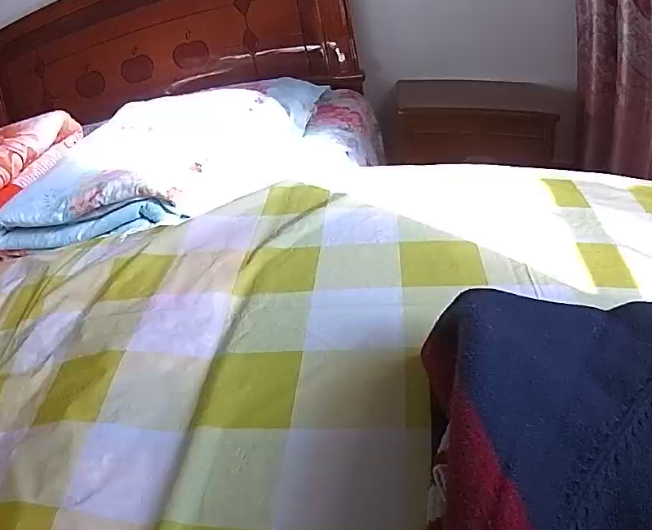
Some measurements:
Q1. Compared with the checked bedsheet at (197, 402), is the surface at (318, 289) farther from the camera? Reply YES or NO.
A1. YES.

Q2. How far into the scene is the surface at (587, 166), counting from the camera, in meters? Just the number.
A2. 1.444

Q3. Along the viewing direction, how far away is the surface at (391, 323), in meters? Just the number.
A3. 0.291

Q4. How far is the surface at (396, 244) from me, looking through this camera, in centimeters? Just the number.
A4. 36.2

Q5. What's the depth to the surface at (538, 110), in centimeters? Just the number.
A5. 131.9

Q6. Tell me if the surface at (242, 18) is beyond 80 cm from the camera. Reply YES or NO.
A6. YES.

